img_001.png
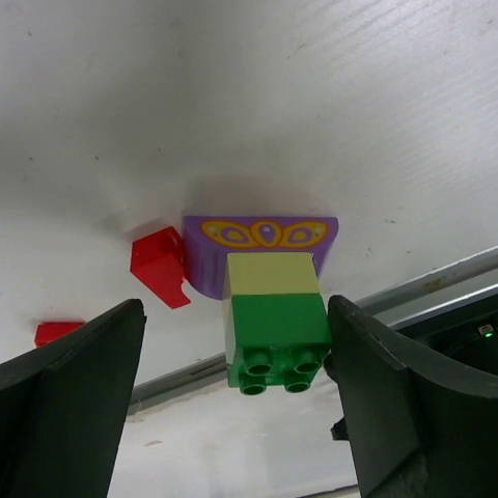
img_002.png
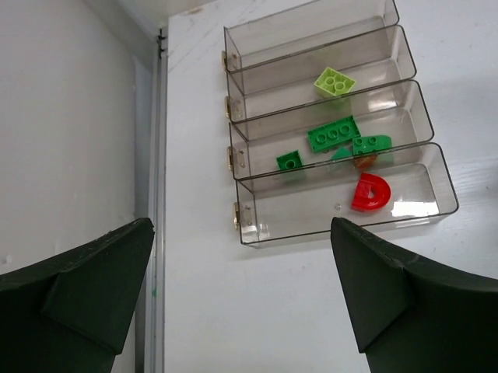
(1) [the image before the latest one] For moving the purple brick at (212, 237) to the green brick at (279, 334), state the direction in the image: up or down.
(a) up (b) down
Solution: (b) down
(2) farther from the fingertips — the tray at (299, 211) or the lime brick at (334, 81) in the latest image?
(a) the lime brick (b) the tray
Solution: (a) the lime brick
